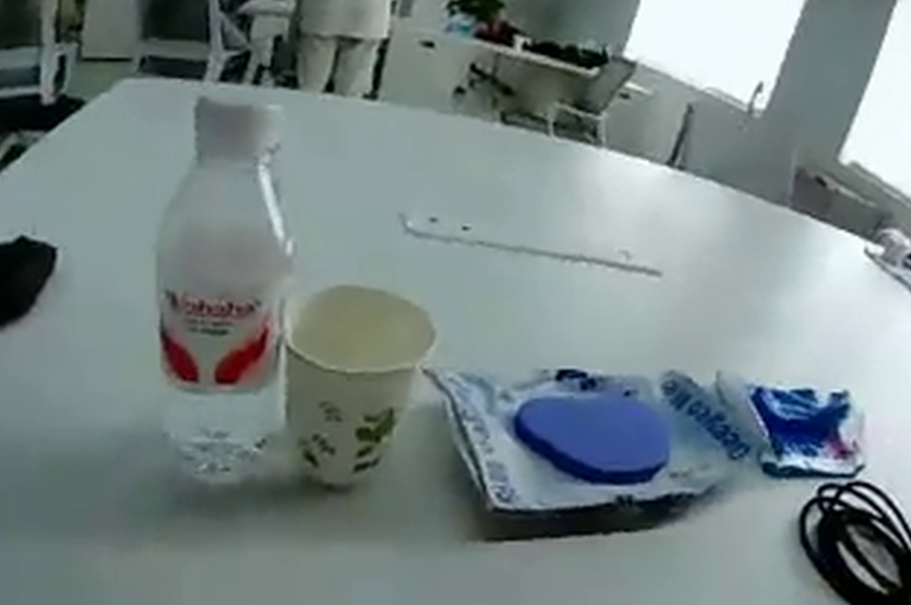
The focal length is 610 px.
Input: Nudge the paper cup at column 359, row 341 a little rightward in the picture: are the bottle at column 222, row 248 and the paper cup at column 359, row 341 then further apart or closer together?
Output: further apart
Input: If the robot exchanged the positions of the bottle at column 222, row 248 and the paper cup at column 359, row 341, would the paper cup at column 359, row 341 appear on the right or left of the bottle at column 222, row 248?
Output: left
